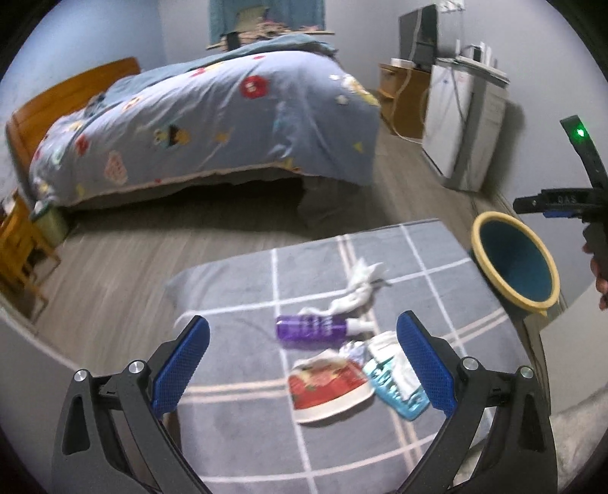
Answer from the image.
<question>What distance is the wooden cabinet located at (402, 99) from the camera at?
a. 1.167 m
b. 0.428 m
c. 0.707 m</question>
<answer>a</answer>
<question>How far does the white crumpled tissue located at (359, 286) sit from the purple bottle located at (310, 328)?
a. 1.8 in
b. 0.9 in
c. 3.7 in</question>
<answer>c</answer>
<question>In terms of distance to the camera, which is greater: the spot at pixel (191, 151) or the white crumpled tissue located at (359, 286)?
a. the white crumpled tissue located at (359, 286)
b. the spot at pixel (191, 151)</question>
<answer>b</answer>
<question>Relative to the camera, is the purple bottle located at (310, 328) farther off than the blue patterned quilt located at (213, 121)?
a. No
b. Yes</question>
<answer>a</answer>
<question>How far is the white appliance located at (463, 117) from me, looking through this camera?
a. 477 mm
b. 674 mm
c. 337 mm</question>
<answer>b</answer>
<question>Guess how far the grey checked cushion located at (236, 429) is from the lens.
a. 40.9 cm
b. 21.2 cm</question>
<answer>b</answer>
